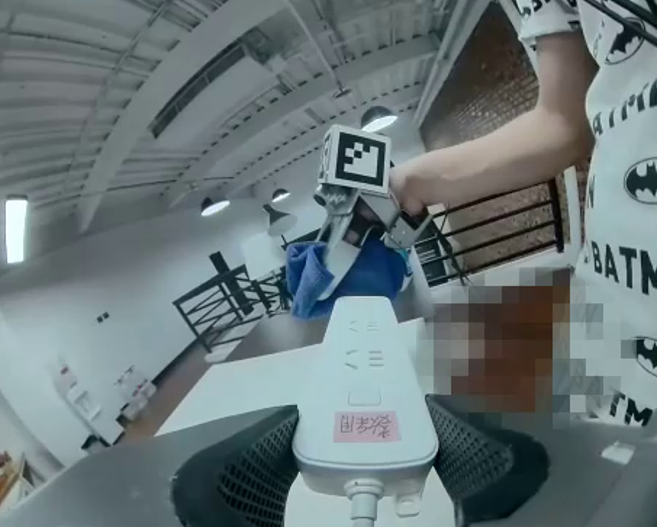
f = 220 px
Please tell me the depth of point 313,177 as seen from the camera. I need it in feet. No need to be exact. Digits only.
17
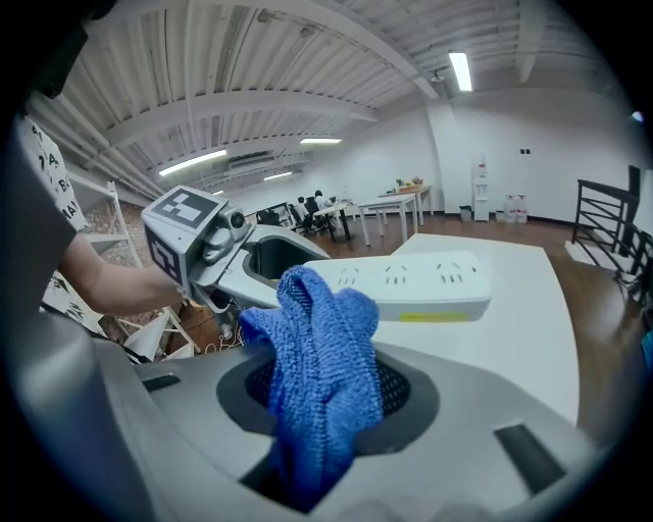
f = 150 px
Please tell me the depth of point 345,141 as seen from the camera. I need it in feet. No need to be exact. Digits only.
13
